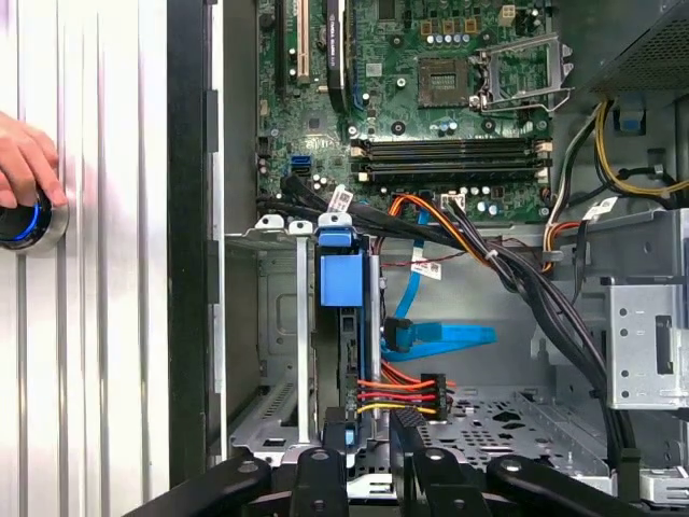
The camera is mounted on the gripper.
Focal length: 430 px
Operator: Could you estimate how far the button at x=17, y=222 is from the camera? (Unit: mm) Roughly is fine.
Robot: 371
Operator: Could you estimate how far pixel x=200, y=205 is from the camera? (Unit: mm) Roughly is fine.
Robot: 212
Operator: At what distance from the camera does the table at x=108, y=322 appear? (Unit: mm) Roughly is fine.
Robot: 402
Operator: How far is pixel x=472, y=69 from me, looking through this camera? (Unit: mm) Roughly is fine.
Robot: 363
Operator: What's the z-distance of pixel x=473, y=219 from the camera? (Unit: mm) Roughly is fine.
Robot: 362
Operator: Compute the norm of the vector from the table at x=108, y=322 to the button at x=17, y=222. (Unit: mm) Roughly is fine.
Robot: 116
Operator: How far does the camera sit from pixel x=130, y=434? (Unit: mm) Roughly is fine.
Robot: 399
